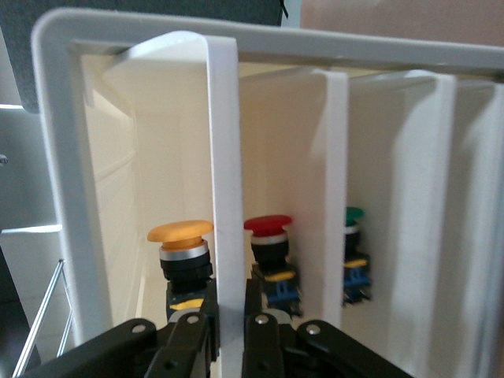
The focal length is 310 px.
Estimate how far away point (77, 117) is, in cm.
13.0
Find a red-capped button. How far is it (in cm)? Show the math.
Location: (263, 226)
Edges: (267, 216), (269, 235)
Size in the image = √((269 − 267)² + (235 − 216)²) = 19 px
Real size ≈ 1.5 cm
Distance from the camera = focal length × real size ÷ size in the image = 310 × 1.5 ÷ 19 = 24.5 cm
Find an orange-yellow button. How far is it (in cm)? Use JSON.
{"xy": [179, 235], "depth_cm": 19.5}
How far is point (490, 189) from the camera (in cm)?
21.9
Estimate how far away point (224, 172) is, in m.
0.119
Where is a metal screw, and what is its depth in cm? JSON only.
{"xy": [313, 330], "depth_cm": 11.0}
